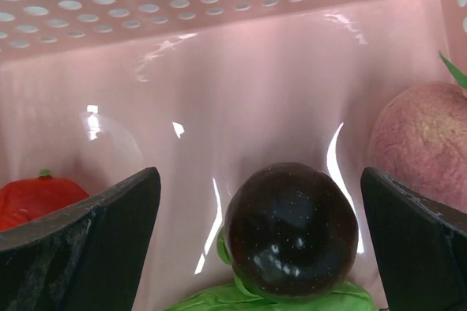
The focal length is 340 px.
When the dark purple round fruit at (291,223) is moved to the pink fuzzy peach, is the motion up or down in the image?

up

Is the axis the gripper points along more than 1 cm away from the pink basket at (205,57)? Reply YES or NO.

YES

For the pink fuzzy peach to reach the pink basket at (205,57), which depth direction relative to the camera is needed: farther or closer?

farther

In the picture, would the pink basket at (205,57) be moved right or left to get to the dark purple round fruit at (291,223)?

right

